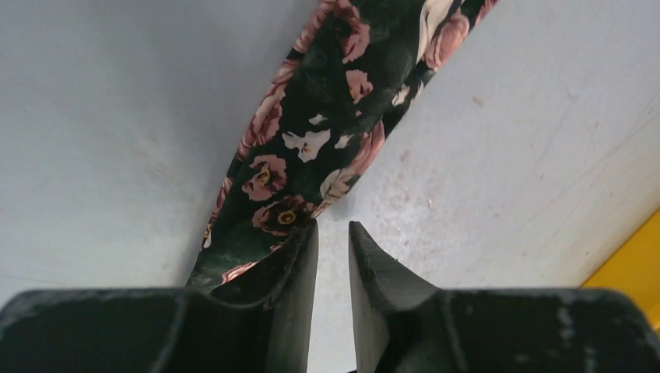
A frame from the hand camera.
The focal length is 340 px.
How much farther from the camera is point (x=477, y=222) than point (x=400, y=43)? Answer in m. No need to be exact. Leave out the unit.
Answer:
0.09
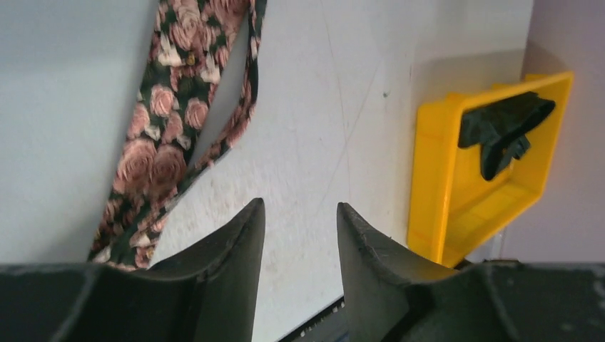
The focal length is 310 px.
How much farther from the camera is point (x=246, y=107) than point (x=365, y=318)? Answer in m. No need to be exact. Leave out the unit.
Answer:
0.16
